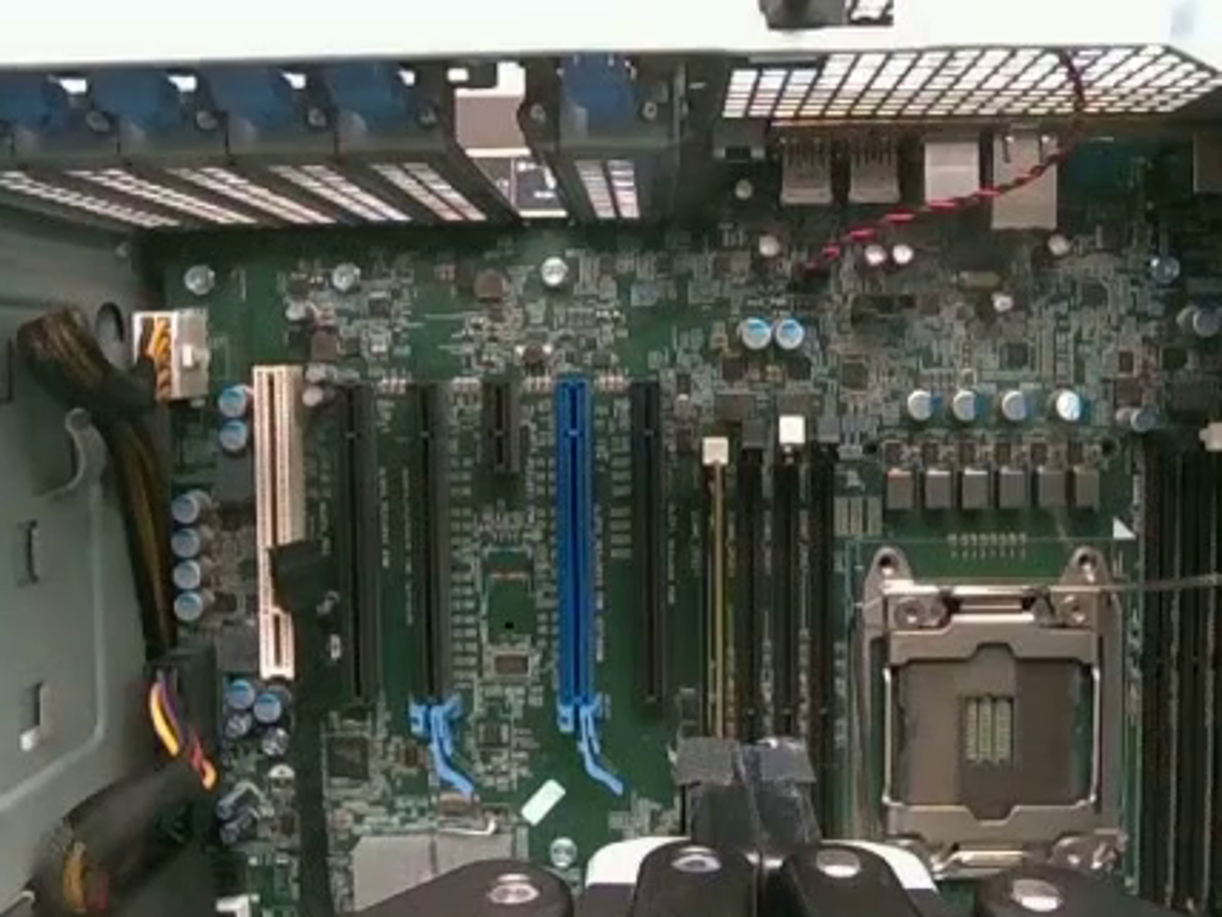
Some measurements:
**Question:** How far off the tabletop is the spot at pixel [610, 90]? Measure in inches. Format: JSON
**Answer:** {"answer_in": 4.7}

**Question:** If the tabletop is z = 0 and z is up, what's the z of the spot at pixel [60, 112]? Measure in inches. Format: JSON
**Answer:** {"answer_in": 4.6}

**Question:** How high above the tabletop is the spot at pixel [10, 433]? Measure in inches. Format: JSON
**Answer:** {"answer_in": 2.5}

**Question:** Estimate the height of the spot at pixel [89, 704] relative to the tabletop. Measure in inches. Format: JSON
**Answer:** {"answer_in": 1.1}

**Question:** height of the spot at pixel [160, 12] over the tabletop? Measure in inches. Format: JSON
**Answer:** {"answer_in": 6.1}

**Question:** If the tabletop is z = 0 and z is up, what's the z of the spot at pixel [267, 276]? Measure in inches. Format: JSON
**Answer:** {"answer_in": 0.0}

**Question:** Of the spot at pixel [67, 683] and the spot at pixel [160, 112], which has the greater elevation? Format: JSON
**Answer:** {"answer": "spot at pixel [160, 112]"}

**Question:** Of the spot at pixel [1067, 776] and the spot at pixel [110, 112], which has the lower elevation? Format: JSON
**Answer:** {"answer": "spot at pixel [1067, 776]"}

